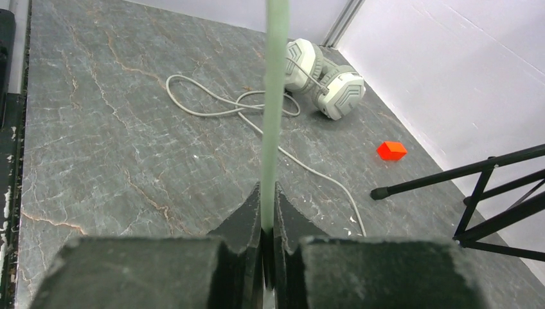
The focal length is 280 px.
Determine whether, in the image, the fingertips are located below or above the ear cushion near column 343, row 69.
Below.
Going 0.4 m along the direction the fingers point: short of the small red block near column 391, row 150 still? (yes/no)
No.
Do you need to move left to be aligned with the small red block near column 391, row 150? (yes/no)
No.
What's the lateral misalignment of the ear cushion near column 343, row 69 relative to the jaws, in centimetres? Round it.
12 cm to the right.
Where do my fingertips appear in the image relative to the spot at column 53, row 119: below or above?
Below.
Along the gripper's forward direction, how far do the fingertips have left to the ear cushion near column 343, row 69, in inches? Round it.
About 13 in.
